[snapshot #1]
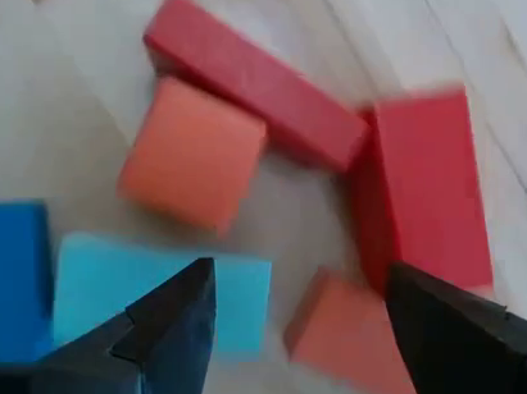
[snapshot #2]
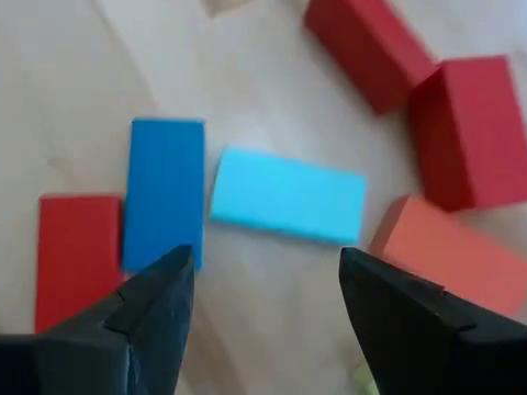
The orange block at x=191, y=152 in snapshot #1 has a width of 2.9 cm.
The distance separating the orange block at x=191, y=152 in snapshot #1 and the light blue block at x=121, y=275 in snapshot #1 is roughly 4.3 cm.
